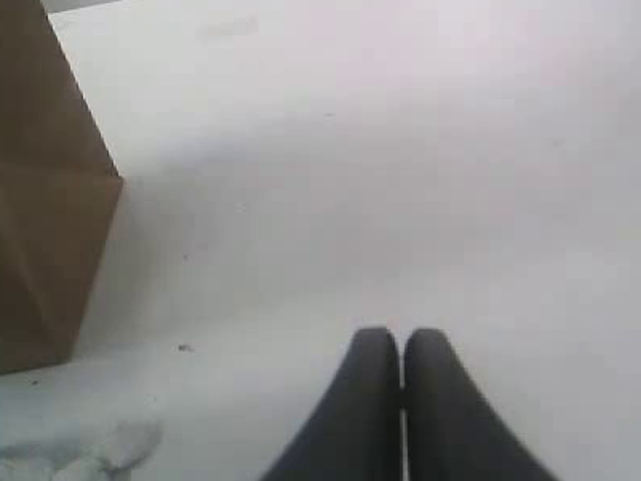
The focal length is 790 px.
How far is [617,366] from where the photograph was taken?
30.9cm

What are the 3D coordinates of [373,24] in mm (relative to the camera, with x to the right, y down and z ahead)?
(39, -161, 576)

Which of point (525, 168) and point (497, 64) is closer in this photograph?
point (525, 168)

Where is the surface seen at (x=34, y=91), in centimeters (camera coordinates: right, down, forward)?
(-13.2, -6.9, 37.5)

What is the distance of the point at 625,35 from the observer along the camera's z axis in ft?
1.630

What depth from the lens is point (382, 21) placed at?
57.7cm

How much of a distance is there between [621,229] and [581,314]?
0.059m

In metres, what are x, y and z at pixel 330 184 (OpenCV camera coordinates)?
(0.005, -0.031, 0.440)

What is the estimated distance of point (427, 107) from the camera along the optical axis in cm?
47.7

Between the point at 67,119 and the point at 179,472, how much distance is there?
0.628 ft

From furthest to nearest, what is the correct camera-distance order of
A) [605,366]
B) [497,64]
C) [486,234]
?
1. [497,64]
2. [486,234]
3. [605,366]

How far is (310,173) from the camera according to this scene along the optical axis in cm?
45.1

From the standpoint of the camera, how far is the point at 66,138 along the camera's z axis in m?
0.406

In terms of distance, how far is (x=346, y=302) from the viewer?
36.8 centimetres

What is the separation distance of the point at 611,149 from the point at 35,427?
0.309m

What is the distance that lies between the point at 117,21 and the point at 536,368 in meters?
0.496

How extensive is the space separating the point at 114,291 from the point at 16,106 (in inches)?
4.06

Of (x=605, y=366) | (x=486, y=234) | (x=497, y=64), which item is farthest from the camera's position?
(x=497, y=64)

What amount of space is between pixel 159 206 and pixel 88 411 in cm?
13.7

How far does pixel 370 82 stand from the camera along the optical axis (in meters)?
0.513

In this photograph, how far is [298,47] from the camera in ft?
1.879

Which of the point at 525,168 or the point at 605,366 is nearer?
the point at 605,366
